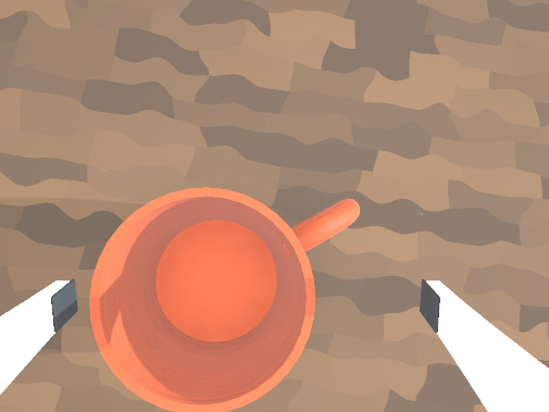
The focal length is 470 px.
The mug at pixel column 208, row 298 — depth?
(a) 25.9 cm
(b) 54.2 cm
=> a
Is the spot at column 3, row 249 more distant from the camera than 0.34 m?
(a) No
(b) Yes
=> a
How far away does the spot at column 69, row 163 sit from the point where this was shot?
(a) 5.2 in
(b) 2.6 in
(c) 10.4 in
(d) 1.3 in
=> c
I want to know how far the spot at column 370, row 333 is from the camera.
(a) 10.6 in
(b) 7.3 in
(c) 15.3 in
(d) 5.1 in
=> a
